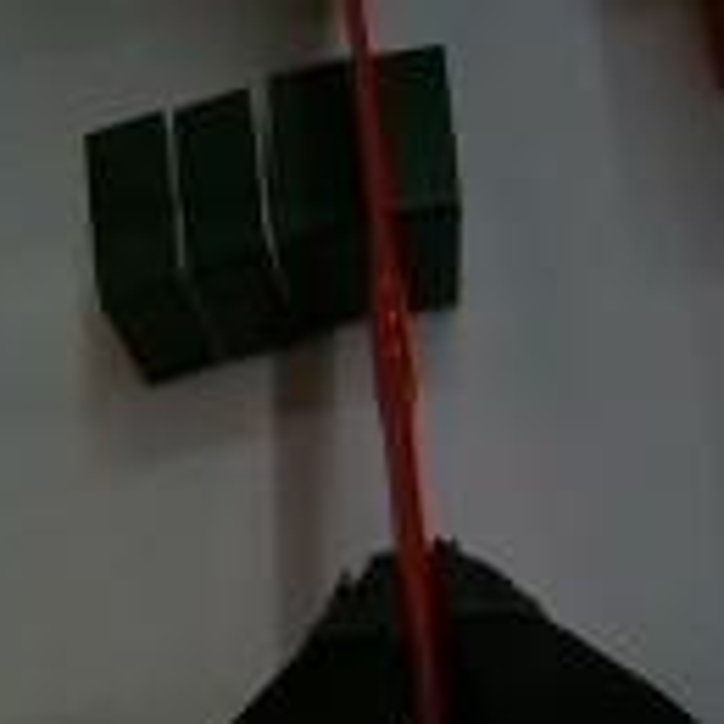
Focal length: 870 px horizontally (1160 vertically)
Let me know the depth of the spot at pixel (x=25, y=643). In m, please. Around 0.188m
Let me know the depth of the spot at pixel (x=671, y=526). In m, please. Around 0.186m
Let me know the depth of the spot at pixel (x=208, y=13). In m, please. Around 0.236m
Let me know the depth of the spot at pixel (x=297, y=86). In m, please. Around 0.193m
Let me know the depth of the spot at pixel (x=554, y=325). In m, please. Around 0.202m
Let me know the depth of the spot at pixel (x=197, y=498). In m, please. Around 0.195m
